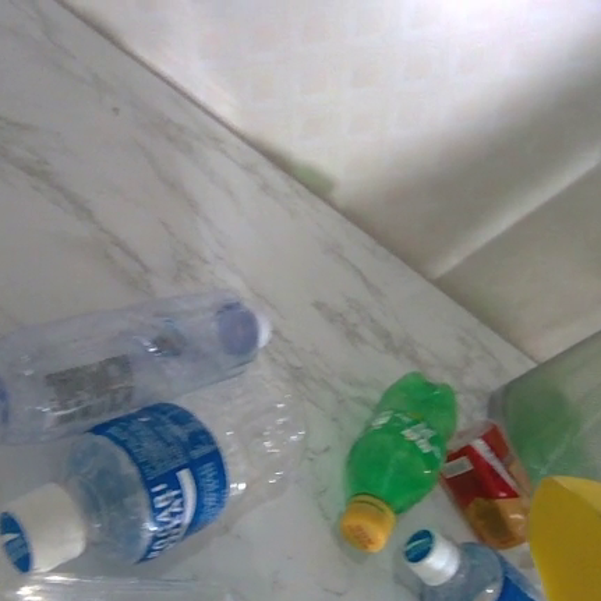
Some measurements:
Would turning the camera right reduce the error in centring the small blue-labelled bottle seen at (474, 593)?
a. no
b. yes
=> b. yes
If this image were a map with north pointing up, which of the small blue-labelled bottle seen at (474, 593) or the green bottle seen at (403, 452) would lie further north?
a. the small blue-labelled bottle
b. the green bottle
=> b. the green bottle
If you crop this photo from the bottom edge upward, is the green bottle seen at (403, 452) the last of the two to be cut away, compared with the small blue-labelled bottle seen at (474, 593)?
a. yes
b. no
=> a. yes
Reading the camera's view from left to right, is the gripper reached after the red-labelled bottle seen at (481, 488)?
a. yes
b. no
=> b. no
